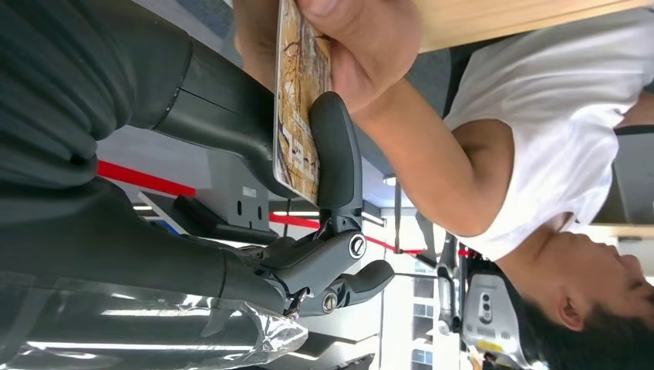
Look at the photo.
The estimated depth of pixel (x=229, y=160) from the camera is 117.6 cm.
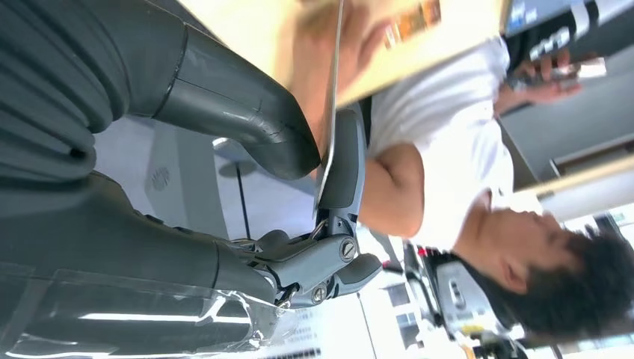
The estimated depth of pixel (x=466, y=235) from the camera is 69.8 cm.
